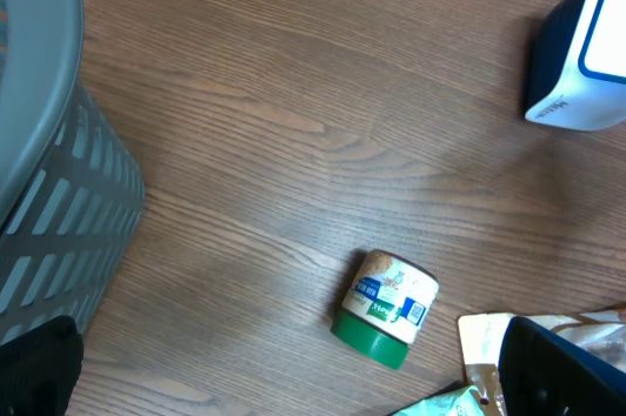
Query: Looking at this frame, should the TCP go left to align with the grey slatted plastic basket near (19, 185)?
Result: yep
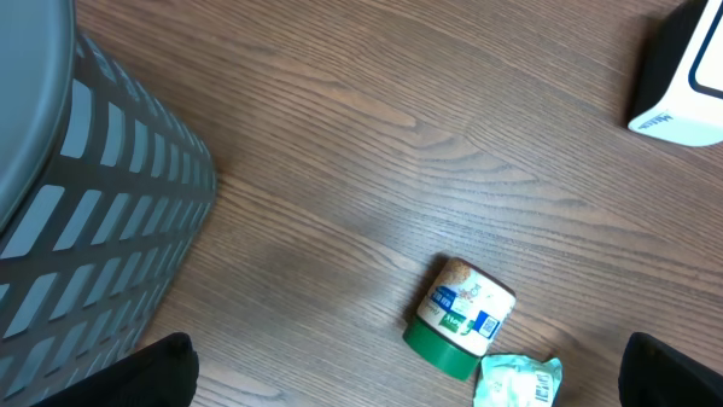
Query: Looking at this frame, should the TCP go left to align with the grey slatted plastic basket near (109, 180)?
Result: yep
